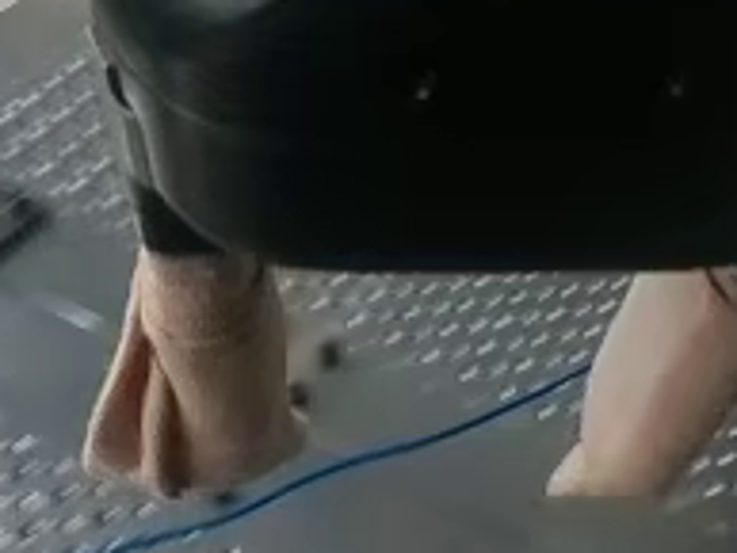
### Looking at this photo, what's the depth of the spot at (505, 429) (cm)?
50.7 centimetres

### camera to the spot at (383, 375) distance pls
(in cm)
52.1 centimetres

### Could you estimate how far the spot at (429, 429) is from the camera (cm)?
50.1 centimetres

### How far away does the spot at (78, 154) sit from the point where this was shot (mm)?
602 millimetres

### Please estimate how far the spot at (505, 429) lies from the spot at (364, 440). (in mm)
64 millimetres

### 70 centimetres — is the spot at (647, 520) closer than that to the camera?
yes

